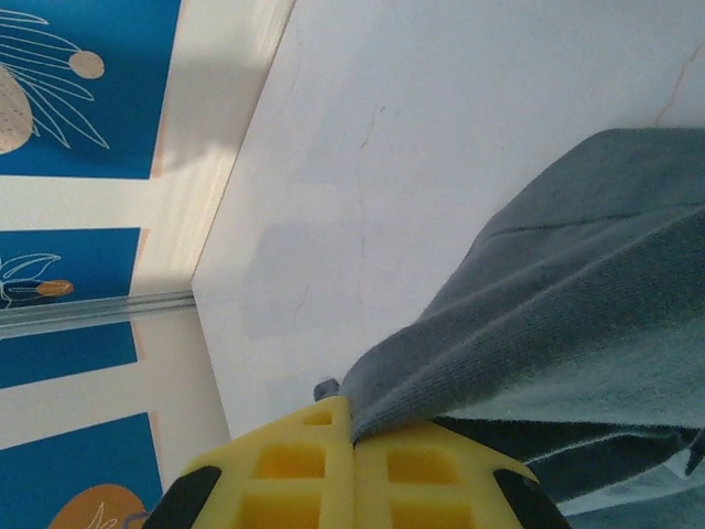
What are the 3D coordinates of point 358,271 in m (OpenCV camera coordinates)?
(0.009, 0.007, 0.457)

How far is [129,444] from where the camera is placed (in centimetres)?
81.5

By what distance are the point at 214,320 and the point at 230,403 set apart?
166mm

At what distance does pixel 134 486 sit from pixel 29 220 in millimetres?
498

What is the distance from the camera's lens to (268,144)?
604 mm

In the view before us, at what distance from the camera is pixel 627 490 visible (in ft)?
0.673

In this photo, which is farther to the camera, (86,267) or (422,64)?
(86,267)

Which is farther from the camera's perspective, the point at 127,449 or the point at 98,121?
the point at 127,449

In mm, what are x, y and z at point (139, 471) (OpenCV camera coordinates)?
(-393, 384, 798)

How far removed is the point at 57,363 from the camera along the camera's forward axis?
840 mm

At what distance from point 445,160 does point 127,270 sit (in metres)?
0.732

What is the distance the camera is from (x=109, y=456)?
791 mm

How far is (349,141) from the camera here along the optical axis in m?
0.450

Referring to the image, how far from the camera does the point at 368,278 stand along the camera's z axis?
0.443 metres

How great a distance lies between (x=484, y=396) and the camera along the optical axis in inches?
3.02

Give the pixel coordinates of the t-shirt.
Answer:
[573,299]

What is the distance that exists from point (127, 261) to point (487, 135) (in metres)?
0.745
